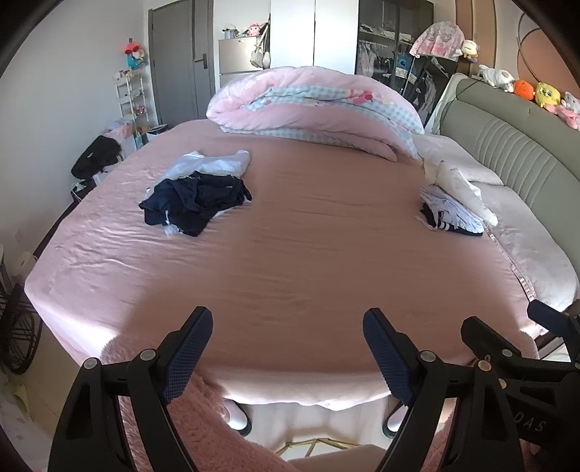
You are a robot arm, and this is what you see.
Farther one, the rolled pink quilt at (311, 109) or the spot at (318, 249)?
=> The rolled pink quilt at (311, 109).
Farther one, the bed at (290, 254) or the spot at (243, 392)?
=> The bed at (290, 254).
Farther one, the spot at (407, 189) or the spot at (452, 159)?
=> The spot at (452, 159).
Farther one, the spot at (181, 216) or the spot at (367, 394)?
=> The spot at (181, 216).
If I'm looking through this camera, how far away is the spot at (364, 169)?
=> 746 millimetres.
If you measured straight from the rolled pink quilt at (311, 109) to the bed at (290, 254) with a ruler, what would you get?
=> 686 millimetres.
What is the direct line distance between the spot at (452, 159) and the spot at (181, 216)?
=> 1227 millimetres.
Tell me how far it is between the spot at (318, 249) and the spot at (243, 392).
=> 308 millimetres.
